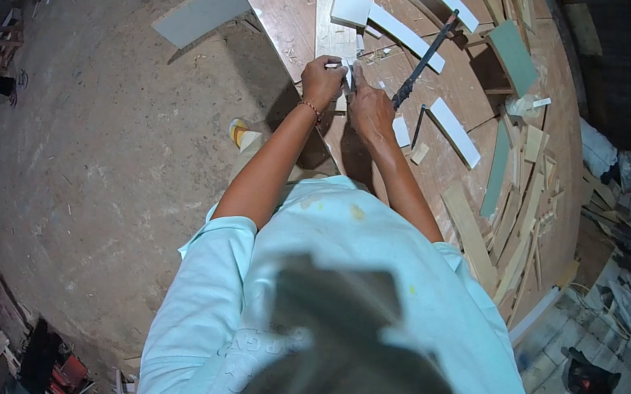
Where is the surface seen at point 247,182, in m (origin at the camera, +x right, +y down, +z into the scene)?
(-0.080, -0.017, 0.289)

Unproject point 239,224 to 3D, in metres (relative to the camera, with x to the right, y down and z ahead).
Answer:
(-0.079, 0.029, 0.249)

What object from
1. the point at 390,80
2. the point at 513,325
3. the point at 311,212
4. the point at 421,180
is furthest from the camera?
the point at 513,325

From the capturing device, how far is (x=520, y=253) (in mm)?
685

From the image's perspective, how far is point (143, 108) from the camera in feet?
3.42

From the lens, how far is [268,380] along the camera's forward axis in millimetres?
130

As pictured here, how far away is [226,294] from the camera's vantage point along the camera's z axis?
187 millimetres

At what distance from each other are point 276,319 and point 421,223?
0.24 meters

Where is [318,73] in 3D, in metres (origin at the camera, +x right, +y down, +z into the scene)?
(0.005, -0.187, 0.346)

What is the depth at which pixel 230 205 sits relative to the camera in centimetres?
28.0

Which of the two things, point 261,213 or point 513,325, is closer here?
point 261,213

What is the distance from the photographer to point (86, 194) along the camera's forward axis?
1068 mm

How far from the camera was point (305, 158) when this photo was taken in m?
1.19

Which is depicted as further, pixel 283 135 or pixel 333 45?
pixel 333 45

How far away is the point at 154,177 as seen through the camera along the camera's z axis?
1.14 meters

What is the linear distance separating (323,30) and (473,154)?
0.45 meters

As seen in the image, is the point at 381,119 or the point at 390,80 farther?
the point at 390,80

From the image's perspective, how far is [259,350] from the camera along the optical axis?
0.14m

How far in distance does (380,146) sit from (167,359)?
33.3 cm

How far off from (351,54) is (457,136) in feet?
1.00

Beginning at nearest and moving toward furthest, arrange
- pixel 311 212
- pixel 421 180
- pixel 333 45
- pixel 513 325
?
pixel 311 212 → pixel 333 45 → pixel 421 180 → pixel 513 325

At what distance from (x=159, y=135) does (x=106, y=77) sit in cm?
57.3

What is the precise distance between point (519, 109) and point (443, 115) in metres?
0.28
